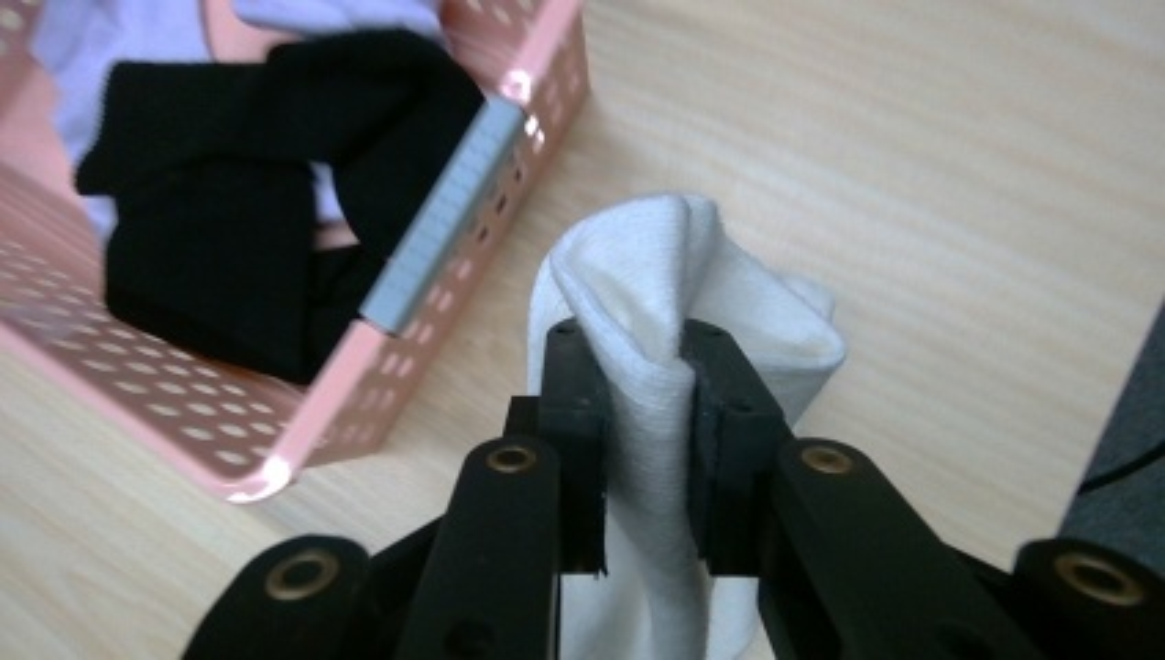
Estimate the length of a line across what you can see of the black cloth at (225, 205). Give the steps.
Physical span ≈ 14.2 cm
Opposite edges: (151, 331), (324, 40)
Span in the image = √((324 - 151)² + (331 - 40)²) = 339 px
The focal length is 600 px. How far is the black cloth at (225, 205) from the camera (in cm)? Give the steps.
Distance = focal length · physical span / span in the image = 600 · 14.2 / 339 = 25.1 cm
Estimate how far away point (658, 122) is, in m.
0.261
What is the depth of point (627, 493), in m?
0.097
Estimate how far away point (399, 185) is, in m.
0.257
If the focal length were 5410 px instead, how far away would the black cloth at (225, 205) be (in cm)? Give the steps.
Distance = focal length · physical span / span in the image = 5410 · 14.2 / 339 = 226.6 cm
